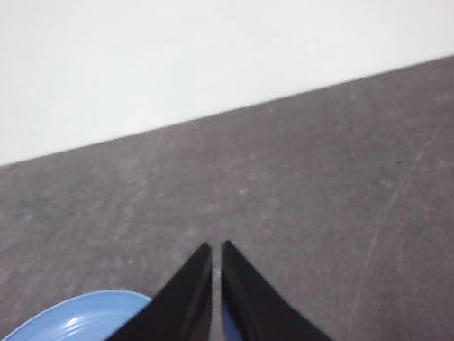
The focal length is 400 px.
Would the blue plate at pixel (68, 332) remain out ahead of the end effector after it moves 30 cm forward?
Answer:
no
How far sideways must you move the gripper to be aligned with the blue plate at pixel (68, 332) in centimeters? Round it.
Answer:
The lateral shift required before the jaws line up with the blue plate at pixel (68, 332) is 14 cm to the left.
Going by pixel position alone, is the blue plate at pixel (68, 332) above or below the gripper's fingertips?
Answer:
In the shot, the blue plate at pixel (68, 332) is below the gripper's fingertips.
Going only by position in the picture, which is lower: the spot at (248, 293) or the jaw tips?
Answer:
The spot at (248, 293) is lower in the picture.
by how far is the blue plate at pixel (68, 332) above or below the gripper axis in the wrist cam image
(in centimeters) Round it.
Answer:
Relative to where the jaws point in the wrist view, the blue plate at pixel (68, 332) is 22 cm down.
